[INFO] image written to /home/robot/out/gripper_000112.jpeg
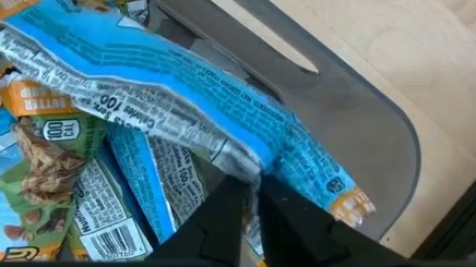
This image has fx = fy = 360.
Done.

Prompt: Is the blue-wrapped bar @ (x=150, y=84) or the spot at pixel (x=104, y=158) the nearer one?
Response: The blue-wrapped bar @ (x=150, y=84).

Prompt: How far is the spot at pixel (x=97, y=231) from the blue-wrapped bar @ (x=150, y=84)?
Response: 0.067 m.

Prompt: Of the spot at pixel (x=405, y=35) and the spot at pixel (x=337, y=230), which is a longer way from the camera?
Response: The spot at pixel (x=405, y=35).

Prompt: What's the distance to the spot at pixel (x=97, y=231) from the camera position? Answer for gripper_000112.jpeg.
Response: 0.129 m.

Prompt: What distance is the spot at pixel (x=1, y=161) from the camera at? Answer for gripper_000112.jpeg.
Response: 0.111 m.

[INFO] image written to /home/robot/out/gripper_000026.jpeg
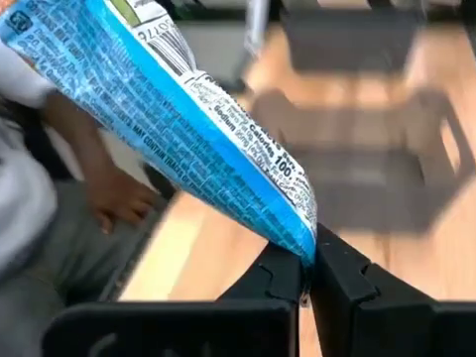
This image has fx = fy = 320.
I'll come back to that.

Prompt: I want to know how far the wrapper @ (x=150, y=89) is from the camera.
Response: 0.076 m.

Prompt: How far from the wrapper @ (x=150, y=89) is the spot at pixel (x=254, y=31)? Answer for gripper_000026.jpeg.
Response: 0.579 m.

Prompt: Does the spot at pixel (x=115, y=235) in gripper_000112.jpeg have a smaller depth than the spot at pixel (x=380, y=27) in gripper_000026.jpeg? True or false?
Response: True.

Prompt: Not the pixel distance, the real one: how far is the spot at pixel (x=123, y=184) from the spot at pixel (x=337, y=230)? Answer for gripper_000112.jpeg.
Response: 0.088 m.

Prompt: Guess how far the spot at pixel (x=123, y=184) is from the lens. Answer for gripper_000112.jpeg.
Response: 0.133 m.

